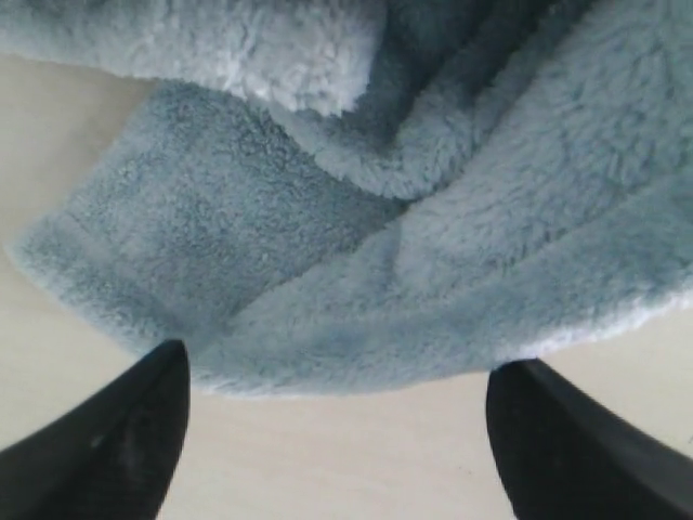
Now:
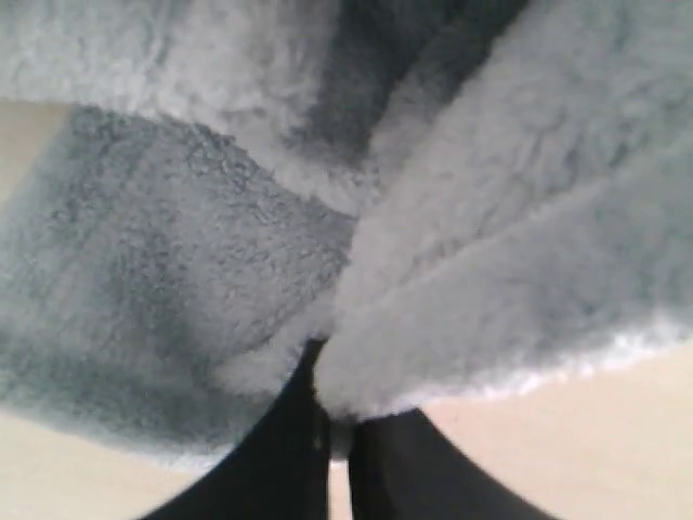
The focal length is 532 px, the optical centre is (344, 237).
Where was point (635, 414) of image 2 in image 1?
[599, 387]
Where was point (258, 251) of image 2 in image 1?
[289, 223]
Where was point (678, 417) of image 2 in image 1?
[636, 392]
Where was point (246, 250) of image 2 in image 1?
[279, 221]
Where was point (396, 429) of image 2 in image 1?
on the gripper
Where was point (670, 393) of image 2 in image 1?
[631, 370]
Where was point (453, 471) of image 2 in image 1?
on the gripper
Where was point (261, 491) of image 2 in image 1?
on the gripper
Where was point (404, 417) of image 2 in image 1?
on the gripper
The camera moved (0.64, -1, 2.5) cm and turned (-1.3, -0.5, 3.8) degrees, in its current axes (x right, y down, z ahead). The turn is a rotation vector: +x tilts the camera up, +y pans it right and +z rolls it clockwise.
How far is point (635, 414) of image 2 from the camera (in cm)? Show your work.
Match in image 1: (599, 387)
Lens distortion: small
Without the rotation = (599, 387) rotated by (1.3, 0.5, -3.8) degrees = (612, 357)
Shift in y = 357 - 414 = -57 px
Pixels from centre = 357 - 237 = 120 px
Depth = (focal length * move down - pixels from centre * move ahead) / shift = (532 * (-1) - 120 * 2.5) / (-57) = (-532 - 300) / (-57) = -832 / (-57) = 14.6 cm
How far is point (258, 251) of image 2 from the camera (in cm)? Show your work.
Match in image 1: (289, 223)
Lens distortion: small
Without the rotation = (289, 223) rotated by (1.3, 0.5, -3.8) degrees = (292, 214)
Shift in y = 214 - 251 = -37 px
Pixels from centre = 214 - 237 = -23 px
Depth = (focal length * move down - pixels from centre * move ahead) / shift = (532 * (-1) - (-23) * 2.5) / (-37) = (-532 - (-57.5)) / (-37) = -474.5 / (-37) = 12.8 cm
